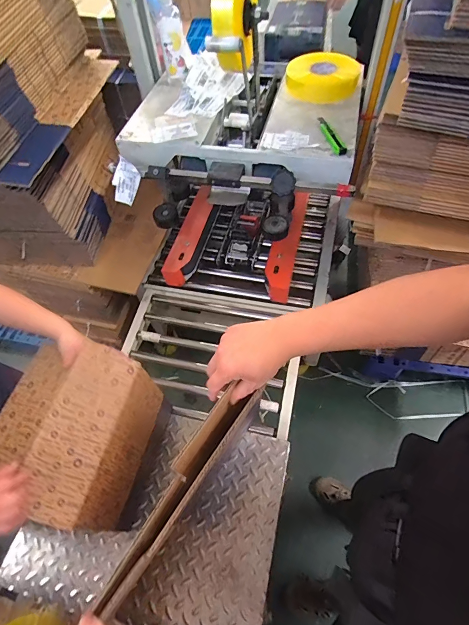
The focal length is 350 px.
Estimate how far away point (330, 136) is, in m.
0.94
